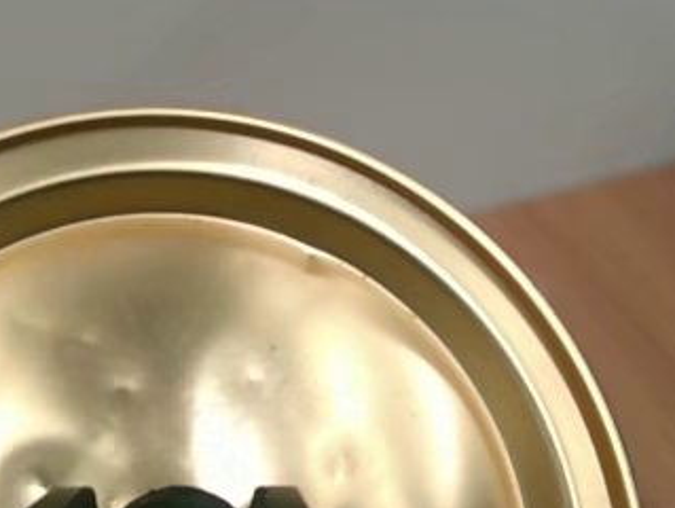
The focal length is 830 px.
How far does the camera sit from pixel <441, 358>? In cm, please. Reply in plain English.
The depth of pixel <441, 358> is 17cm.
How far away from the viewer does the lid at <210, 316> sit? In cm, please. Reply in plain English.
The depth of the lid at <210, 316> is 16cm.
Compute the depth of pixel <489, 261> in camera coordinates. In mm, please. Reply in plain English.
Along the camera's viewing axis, pixel <489, 261> is 172mm out.
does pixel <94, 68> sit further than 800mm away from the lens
nope
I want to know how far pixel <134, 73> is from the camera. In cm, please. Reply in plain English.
Measured from the camera, pixel <134, 73> is 42cm away.
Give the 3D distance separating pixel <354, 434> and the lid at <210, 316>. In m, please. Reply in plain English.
A straight line from pixel <354, 434> to the lid at <210, 316> would be 0.04m long.
